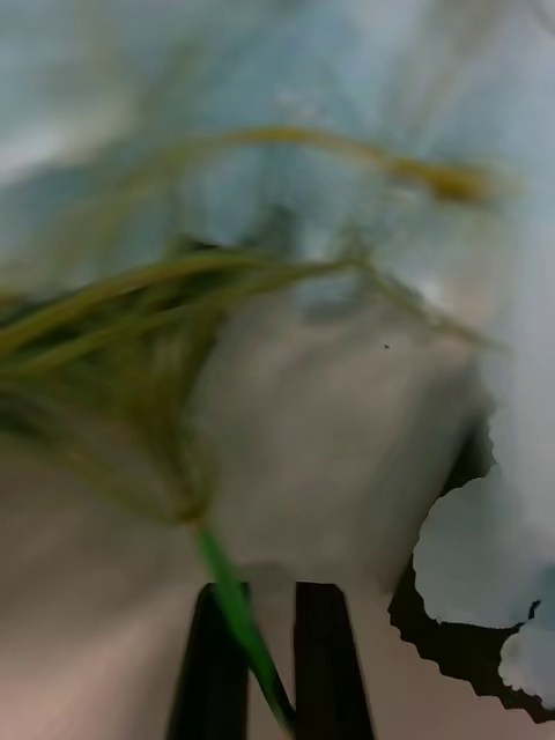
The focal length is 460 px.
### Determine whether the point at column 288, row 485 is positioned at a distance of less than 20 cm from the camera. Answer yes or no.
Yes

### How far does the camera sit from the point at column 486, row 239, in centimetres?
13

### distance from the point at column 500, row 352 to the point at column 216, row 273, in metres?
0.08

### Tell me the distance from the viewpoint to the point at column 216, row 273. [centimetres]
11

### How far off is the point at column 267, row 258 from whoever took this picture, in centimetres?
11

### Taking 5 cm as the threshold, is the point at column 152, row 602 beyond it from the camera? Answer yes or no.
Yes

